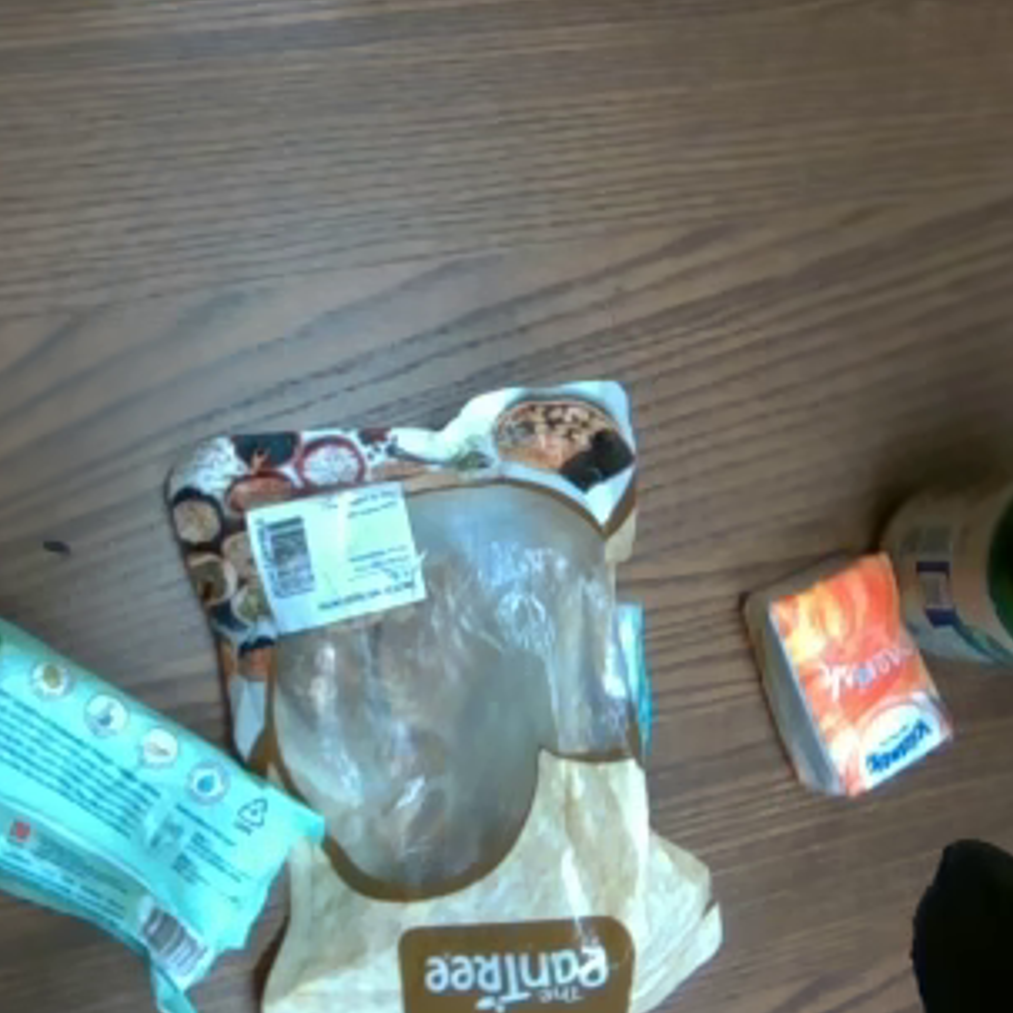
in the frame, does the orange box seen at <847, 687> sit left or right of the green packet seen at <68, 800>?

Right.

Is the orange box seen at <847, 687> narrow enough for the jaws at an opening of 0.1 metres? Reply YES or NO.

YES.

